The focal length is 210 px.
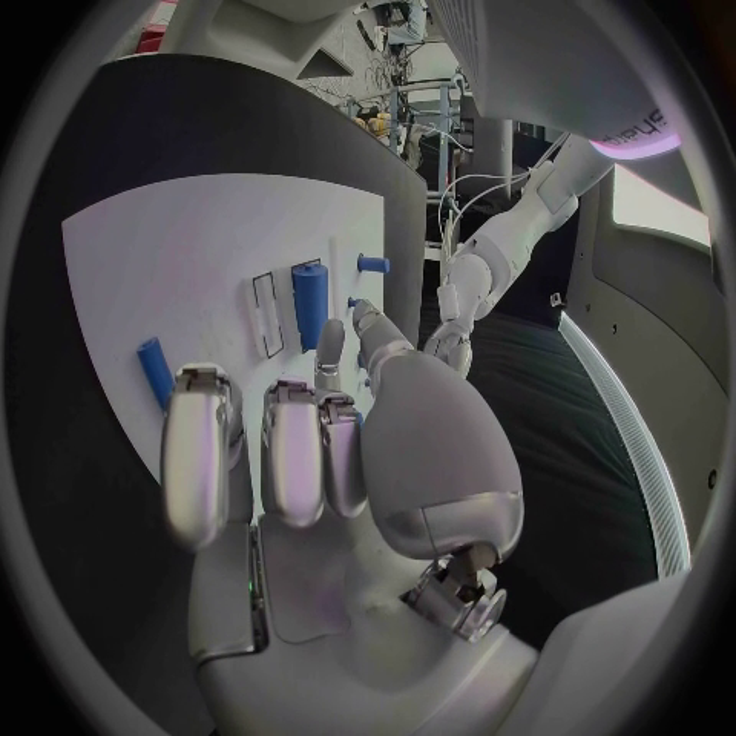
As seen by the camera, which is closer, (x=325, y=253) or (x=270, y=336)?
(x=270, y=336)

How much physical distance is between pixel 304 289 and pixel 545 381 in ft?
6.529

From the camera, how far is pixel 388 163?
0.311 meters

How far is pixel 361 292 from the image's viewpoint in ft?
0.967

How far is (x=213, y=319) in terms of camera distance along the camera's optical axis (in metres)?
0.122

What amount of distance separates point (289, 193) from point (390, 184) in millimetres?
261

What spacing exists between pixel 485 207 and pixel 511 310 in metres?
1.207

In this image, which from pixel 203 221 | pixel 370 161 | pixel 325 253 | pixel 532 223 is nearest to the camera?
pixel 203 221

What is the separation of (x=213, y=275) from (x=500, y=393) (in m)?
1.612

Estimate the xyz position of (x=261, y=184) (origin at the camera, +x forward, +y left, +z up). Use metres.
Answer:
(0.130, 0.082, 0.119)

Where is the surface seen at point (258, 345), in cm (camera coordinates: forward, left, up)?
(16.3, 9.0, 1.5)

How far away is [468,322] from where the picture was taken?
0.326m

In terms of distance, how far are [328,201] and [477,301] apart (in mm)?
267

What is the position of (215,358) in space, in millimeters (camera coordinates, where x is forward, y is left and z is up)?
(128, 108, 5)

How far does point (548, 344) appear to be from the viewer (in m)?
1.789

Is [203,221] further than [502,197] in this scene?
No

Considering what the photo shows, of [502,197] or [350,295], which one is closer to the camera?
[350,295]

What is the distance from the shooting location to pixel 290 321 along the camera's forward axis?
0.175m

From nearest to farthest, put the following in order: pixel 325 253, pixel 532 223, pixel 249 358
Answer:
pixel 249 358
pixel 325 253
pixel 532 223

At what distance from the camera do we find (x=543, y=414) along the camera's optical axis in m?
1.099

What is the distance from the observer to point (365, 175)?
0.257 metres

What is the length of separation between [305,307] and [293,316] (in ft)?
0.044

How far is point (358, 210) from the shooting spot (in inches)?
10.00
